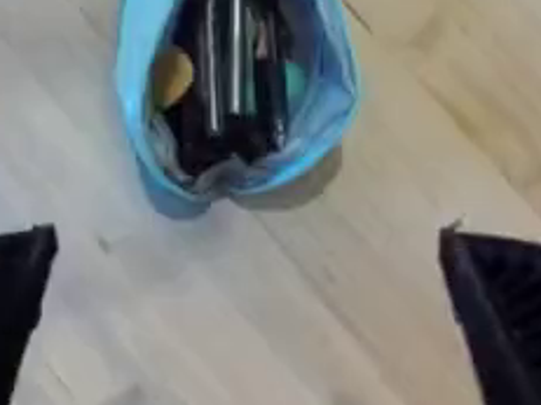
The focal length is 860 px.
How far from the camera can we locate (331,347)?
483 mm

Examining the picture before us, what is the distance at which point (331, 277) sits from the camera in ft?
1.616

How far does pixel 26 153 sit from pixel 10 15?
86 mm

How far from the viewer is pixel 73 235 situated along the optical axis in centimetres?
47.3

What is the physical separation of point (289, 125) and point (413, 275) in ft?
0.386

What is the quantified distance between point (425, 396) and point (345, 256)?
8.9 cm

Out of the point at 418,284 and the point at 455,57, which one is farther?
the point at 455,57

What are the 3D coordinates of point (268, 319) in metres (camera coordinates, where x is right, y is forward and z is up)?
(-0.002, 0.480, -0.065)

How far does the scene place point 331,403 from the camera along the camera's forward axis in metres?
0.475

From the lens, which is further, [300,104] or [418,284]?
[418,284]

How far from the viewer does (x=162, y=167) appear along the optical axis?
0.422 meters

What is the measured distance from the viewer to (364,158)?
51.3 cm

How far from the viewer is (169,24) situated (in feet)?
1.500

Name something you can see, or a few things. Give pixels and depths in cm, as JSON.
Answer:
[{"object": "bag", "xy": [228, 17], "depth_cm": 48.2}]

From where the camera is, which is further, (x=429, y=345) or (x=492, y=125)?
(x=492, y=125)

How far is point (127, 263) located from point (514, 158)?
24.3 cm

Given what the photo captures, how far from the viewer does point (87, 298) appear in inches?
18.36

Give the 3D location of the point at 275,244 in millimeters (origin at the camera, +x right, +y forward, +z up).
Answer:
(2, 491, -24)
